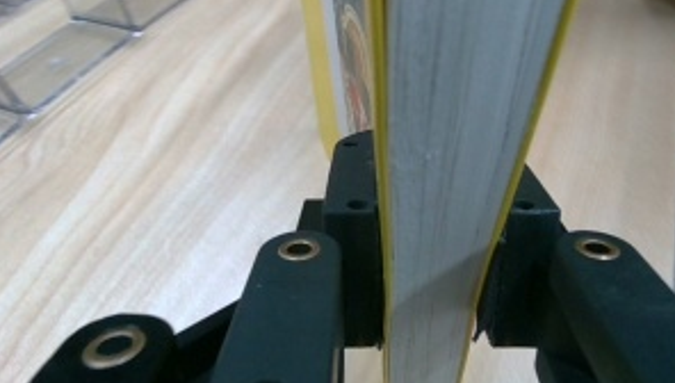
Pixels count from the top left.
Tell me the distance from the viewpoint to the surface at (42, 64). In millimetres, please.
292 millimetres
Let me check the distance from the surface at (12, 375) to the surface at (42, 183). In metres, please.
0.089 metres
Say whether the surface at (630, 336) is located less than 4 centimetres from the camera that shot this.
no
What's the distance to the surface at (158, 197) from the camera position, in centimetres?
22.1 centimetres
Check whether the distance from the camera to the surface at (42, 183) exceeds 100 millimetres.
yes
